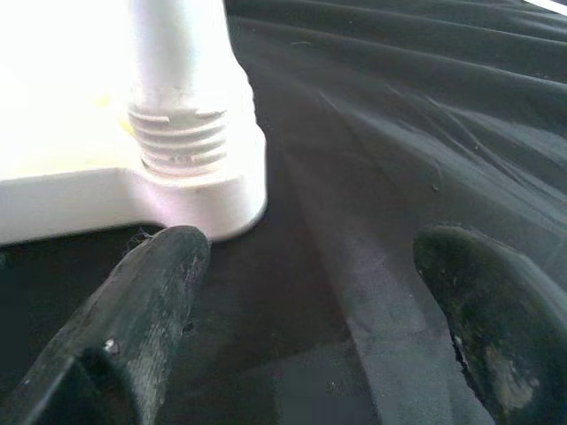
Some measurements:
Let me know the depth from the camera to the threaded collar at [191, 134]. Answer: ~121 mm
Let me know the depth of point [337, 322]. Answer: ~143 mm
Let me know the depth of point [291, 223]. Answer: ~184 mm
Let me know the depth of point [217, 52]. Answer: ~118 mm
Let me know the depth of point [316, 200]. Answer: ~196 mm
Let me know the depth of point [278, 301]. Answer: ~150 mm
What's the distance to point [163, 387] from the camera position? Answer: ~72 mm
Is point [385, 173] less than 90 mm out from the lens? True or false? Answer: false
